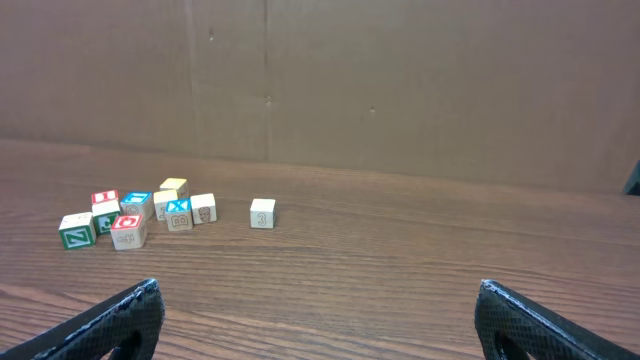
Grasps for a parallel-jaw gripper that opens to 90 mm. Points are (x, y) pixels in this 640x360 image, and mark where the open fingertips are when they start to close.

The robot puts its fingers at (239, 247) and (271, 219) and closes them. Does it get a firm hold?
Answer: No

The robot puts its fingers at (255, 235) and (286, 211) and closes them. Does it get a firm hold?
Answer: Yes

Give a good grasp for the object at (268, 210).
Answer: [[244, 219], [282, 220]]

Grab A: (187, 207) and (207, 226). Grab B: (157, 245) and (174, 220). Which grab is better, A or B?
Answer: A

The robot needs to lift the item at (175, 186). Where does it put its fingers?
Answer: [[157, 222], [218, 205]]

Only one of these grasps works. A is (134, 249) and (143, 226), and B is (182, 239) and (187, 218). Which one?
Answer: A

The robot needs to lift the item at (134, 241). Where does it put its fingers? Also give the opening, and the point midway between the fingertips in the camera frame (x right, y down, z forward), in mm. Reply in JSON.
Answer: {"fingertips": [[107, 240], [154, 235]], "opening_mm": 53, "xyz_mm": [-230, 74, 399]}

